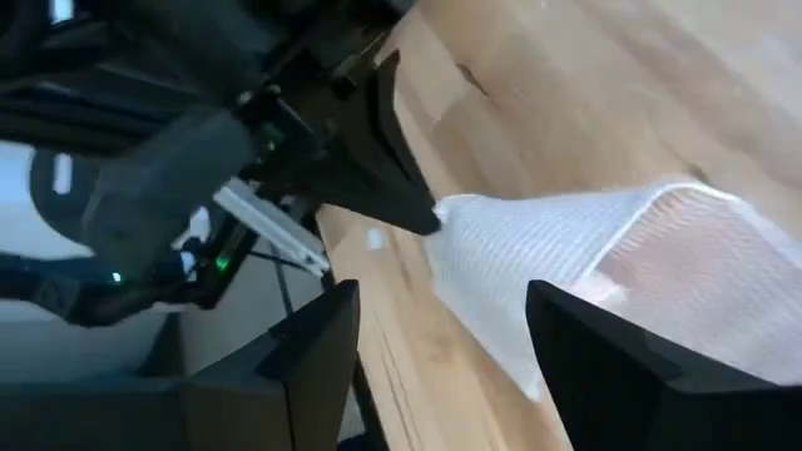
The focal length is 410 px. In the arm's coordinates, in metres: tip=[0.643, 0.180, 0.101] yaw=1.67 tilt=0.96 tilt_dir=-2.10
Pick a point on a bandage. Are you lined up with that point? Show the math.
Bandage: at (627, 276)
Spot straight below the gripper: (610, 292)
Offset right in the image ≈ 0.006 m
Offset up in the image ≈ 0.007 m
Image right, in the arm's axes = (cos(yaw), sin(yaw)) = (cos(1.67), sin(1.67)) = (-0.099, 0.995)
Image up, in the arm's axes = (-sin(yaw), cos(yaw)) = (-0.995, -0.099)
Move = offset right * image right + offset up * image up = 0.006 * (-0.099, 0.995) + 0.007 * (-0.995, -0.099) = (-0.008, 0.005) m
New position = tip + move = (0.643, 0.180) + (-0.008, 0.005) = (0.635, 0.185) m
Distance to move = sqrt((-0.008)^2 + 0.005^2) = 0.009 m
Lined up (within 0.02 m)? 0.009 < 0.02, so yes
